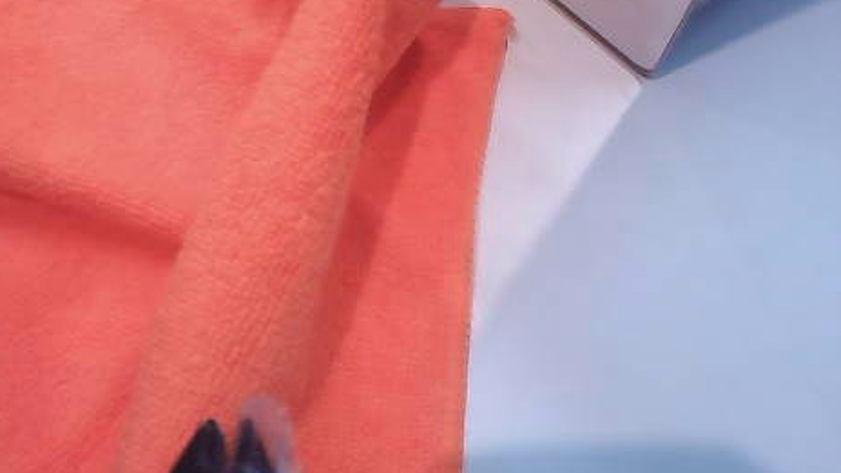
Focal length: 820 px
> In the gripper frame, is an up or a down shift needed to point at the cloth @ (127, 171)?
down
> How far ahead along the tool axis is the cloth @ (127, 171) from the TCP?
about 13.1 cm
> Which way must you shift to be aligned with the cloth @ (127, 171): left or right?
left
